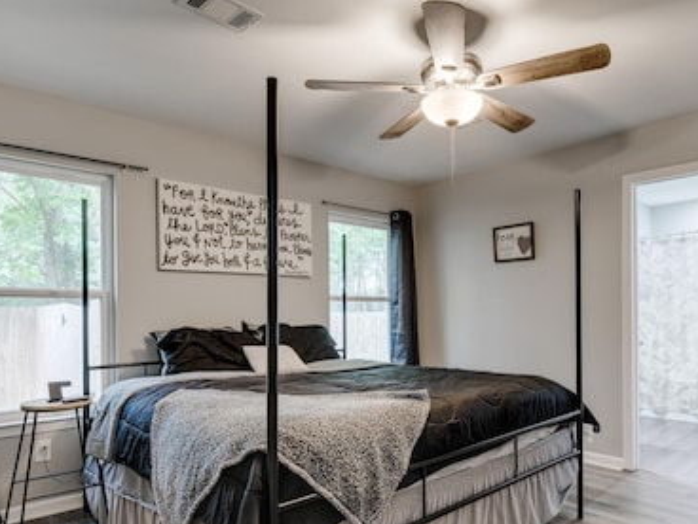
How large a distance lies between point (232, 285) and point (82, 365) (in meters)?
1.10

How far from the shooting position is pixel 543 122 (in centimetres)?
355

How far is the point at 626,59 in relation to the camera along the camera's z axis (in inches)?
105

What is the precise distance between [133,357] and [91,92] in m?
1.58

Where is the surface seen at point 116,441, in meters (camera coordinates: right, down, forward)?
(-1.05, 0.82, 2.38)

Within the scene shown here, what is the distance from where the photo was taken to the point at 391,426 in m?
1.80

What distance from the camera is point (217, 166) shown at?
388 cm

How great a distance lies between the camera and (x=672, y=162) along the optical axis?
341 centimetres

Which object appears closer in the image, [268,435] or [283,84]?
[268,435]

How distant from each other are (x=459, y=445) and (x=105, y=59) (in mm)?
2517

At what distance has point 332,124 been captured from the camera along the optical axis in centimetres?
361

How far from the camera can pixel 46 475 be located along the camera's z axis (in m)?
2.98

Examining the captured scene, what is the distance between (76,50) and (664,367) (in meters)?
5.60

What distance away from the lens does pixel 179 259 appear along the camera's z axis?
11.8 ft

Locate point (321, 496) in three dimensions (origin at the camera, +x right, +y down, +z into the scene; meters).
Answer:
(-0.08, 0.73, 1.56)

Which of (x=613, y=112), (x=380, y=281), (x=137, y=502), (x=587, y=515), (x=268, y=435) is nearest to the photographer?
(x=268, y=435)

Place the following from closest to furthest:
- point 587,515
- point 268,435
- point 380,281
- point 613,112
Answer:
point 268,435
point 587,515
point 613,112
point 380,281

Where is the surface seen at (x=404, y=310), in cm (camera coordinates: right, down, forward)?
(54, 47, 487)

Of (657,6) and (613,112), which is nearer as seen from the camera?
(657,6)

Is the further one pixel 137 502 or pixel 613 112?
pixel 613 112

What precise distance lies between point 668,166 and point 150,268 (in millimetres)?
3486

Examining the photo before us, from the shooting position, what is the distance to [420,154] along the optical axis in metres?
4.31

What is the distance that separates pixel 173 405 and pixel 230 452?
0.60 m
